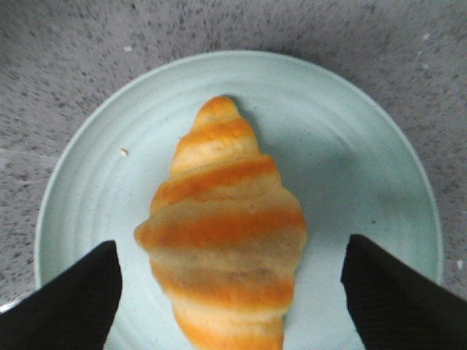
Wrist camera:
How far from the tips of my gripper is the pale green plate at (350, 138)? Tell me briefly. approx 12.1 centimetres
How far from the tips of my gripper is the bread? Tell me briefly. approx 4.2 centimetres
